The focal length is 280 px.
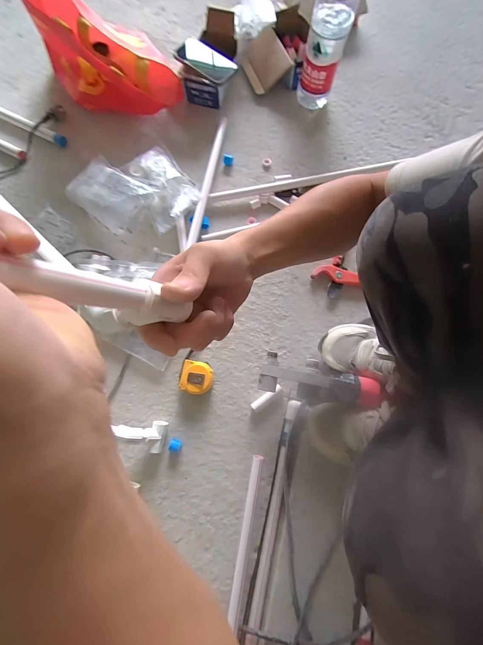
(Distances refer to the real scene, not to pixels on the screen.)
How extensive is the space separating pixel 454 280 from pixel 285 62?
2.792ft

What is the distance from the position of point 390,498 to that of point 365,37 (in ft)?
4.045

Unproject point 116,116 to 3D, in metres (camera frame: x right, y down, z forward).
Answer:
(-0.337, -0.559, 0.729)

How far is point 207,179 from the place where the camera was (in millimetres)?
686

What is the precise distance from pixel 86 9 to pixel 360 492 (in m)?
1.066

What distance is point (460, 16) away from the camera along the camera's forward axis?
2.698ft

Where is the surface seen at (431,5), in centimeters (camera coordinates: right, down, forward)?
(61.4, -102.6, 84.4)

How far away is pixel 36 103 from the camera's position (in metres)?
0.776

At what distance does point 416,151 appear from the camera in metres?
0.722

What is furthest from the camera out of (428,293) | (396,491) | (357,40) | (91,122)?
(357,40)

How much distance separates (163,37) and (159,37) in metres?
0.013

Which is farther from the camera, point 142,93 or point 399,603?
point 142,93

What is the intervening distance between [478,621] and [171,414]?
0.536 m

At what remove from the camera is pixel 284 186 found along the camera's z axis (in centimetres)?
67.7

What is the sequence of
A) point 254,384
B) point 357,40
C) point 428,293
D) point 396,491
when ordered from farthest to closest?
point 357,40 → point 254,384 → point 428,293 → point 396,491

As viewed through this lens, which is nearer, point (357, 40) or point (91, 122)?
point (91, 122)

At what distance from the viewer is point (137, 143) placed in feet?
2.504

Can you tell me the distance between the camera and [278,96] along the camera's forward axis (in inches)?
29.54

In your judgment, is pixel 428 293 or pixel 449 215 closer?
pixel 449 215

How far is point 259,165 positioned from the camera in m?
0.715

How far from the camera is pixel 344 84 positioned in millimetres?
775

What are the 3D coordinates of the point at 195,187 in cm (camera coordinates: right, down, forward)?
(-11.5, -33.8, 68.3)

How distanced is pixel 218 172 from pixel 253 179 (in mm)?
95
